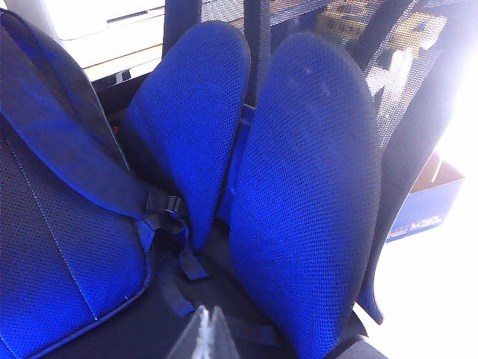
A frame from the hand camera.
- In 3D, how far are the fingertips from the backpack at (x=59, y=224)? (Unit: millimetres)
= 406
